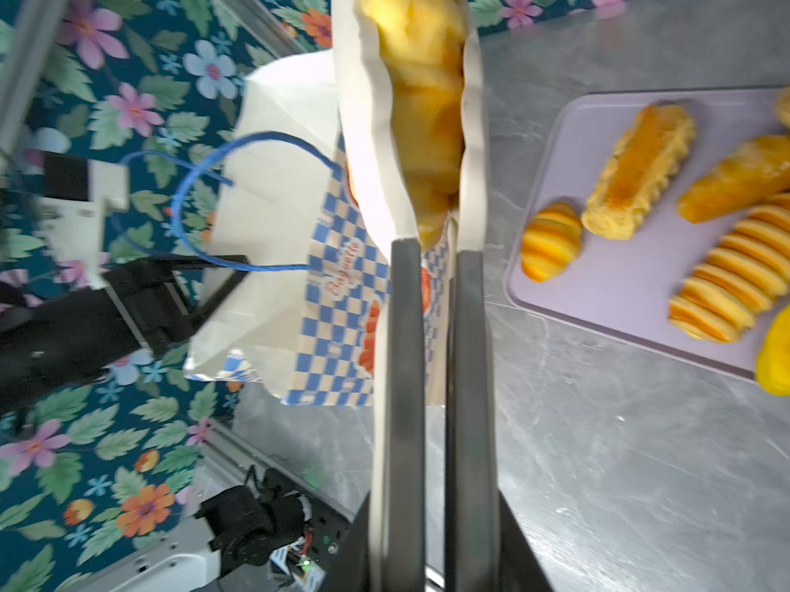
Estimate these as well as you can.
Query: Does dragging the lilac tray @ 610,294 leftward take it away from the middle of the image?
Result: no
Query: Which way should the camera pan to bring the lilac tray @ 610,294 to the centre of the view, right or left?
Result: right
